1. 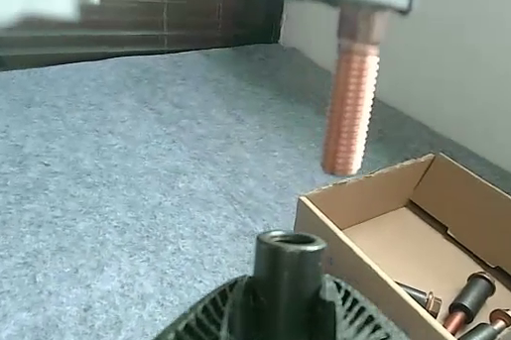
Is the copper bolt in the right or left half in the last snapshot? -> right
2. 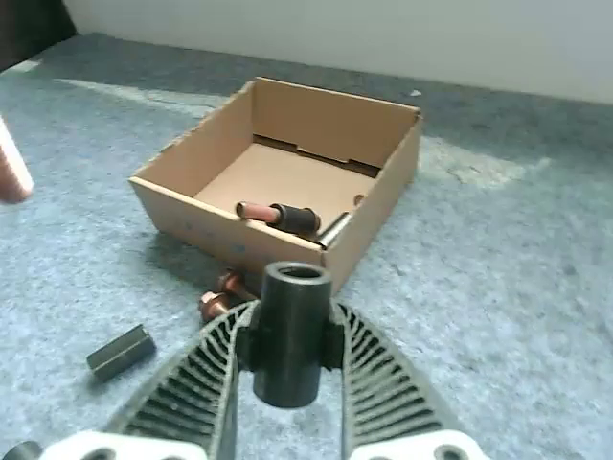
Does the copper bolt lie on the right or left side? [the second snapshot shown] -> left
